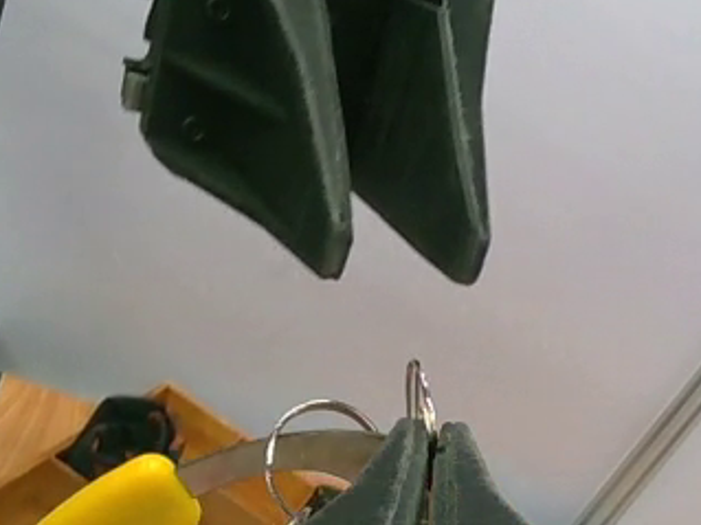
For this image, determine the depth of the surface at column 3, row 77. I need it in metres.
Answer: 0.744 metres
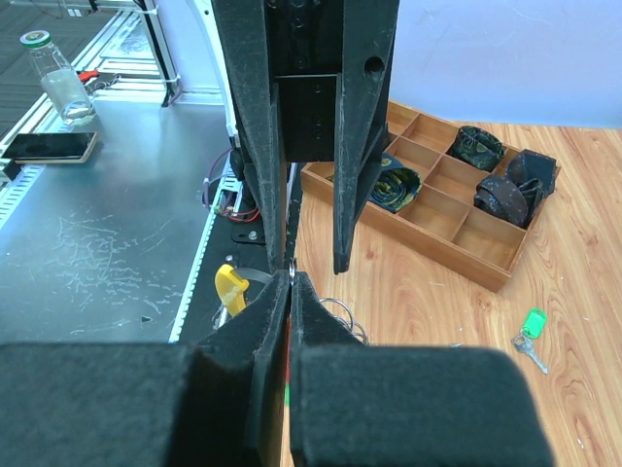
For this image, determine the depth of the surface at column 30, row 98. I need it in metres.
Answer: 0.867 metres
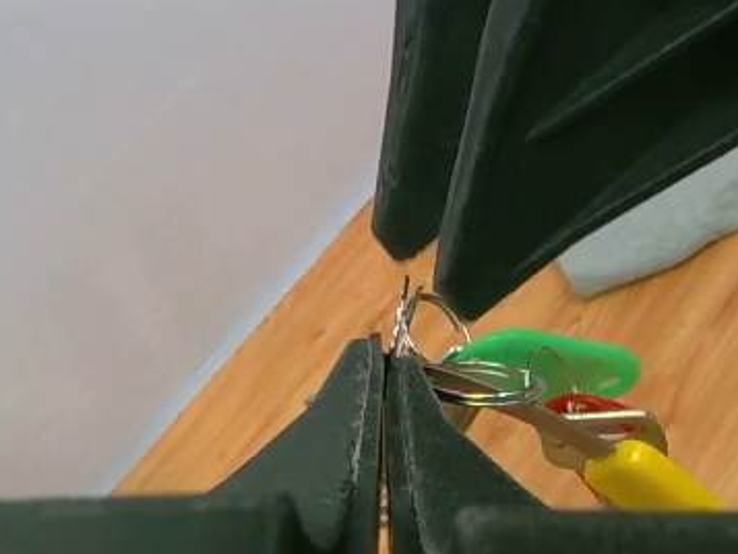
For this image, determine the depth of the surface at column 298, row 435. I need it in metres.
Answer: 0.099 metres
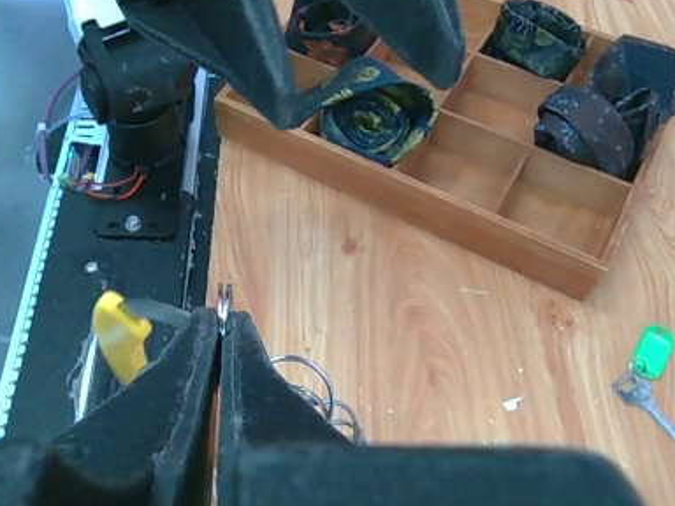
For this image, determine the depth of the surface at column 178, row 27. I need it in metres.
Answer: 0.190 metres
